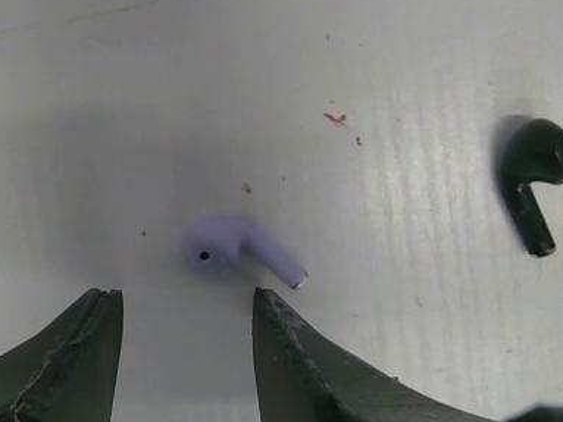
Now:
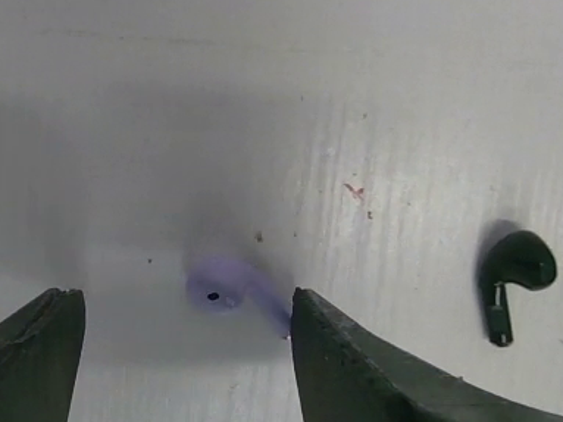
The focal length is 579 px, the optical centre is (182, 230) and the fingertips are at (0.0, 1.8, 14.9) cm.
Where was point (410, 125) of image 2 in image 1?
[383, 35]
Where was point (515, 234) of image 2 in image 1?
[526, 126]
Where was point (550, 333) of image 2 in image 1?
out of view
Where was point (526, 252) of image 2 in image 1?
[542, 143]
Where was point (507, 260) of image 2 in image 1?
[524, 157]
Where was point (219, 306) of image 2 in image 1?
[213, 264]
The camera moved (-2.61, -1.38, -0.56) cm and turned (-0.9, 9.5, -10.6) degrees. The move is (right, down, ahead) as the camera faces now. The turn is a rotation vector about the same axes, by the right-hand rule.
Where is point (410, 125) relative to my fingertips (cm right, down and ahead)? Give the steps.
Match in image 1: (383, 35)
Lens distortion: small
With the camera's turn undone = (383, 35) rotated by (0.9, -9.5, 10.6) degrees = (313, 64)
Disparity in x = 313 - 410 = -97 px
Pixels from centre = 313 - 182 = 131 px
Depth = (focal length × move right - pixels from centre × move ahead) / disparity = (579 × (-2.61) - 131 × (-0.56)) / (-97) = (-1511.19 - (-73.36)) / (-97) = -1437.83 / (-97) = 14.8 cm
Right of the camera = (x - centre x) × depth / focal length = (410 - 182) × 14.8 / 579 = 5.8 cm
Down from the camera = (y - centre y) × depth / focal length = (125 - 230) × 14.8 / 579 = -2.7 cm
From the fingertips = (right, down, depth) - fingertips = (5.8, -2.7, 14.8) - (0.0, 1.8, 14.9) = (5.8, -4.5, -0.1) cm
Between the fingers? no
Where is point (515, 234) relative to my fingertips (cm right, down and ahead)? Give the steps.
Match in image 1: (526, 126)
Lens distortion: small
With the camera's turn undone = (526, 126) rotated by (0.9, -9.5, 10.6) degrees = (420, 177)
Disparity in x = 420 - 515 = -95 px
Pixels from centre = 420 - 182 = 238 px
Depth = (focal length × move right - pixels from centre × move ahead) / disparity = (579 × (-2.61) - 238 × (-0.56)) / (-95) = (-1511.19 - (-133.28)) / (-95) = -1377.91 / (-95) = 14.5 cm
Right of the camera = (x - centre x) × depth / focal length = (515 - 182) × 14.5 / 579 = 8.3 cm
Down from the camera = (y - centre y) × depth / focal length = (234 - 230) × 14.5 / 579 = 0.1 cm
From the fingertips = (right, down, depth) - fingertips = (8.3, 0.1, 14.5) - (0.0, 1.8, 14.9) = (8.3, -1.7, -0.4) cm
Between the fingers? no
